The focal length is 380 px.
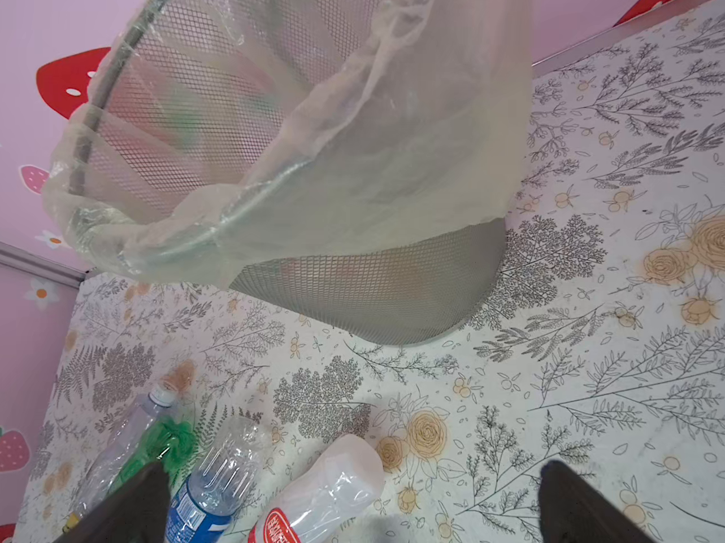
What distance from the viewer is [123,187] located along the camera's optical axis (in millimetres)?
266

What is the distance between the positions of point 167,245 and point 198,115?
21.5cm

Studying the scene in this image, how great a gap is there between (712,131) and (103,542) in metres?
0.465

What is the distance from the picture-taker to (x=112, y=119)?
273mm

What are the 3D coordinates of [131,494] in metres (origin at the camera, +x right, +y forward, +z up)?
(-0.050, 0.081, -0.045)

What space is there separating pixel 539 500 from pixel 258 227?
12.0 centimetres

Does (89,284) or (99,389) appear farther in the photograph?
(89,284)

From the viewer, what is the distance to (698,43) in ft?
1.190

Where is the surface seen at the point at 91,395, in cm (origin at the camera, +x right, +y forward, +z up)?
(-46.3, 63.9, -19.9)

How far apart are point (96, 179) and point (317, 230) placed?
0.187 m

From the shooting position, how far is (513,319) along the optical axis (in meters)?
0.356

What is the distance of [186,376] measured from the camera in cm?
54.2

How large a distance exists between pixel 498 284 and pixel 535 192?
9.7 cm

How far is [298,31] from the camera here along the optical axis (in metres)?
0.324

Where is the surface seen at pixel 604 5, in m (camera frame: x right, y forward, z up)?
(0.259, 0.411, 0.267)

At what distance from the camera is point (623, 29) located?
16.28 inches

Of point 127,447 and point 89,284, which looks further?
point 89,284

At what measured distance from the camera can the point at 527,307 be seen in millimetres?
355

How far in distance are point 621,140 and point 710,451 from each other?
0.829 ft

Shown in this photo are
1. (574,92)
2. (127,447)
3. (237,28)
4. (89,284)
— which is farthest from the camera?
(89,284)

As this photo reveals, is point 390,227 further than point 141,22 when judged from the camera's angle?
No

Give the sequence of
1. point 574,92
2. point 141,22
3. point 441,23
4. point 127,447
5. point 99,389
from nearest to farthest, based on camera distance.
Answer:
point 441,23, point 141,22, point 574,92, point 127,447, point 99,389

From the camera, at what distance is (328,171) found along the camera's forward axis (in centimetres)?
13.6
